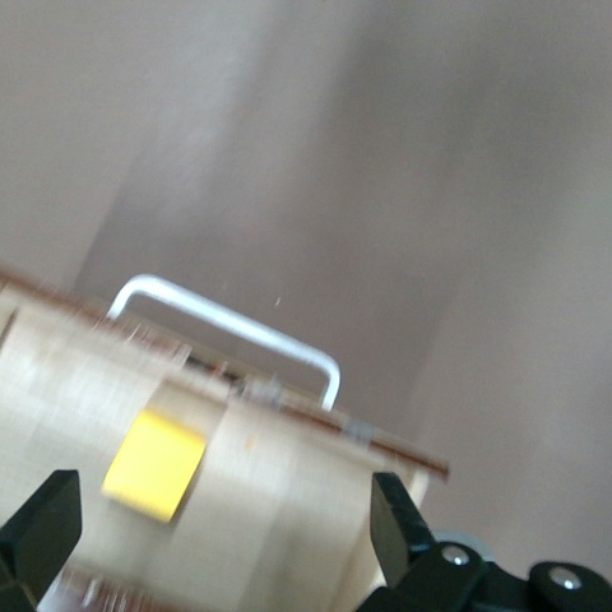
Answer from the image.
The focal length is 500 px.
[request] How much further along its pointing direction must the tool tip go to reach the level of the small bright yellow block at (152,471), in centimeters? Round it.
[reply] 14 centimeters
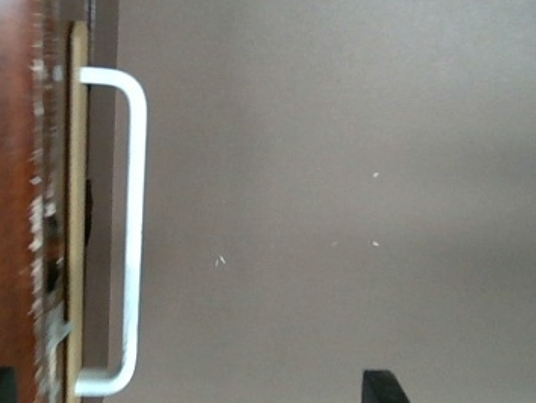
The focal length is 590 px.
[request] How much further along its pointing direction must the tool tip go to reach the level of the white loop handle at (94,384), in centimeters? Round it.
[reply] 13 centimeters
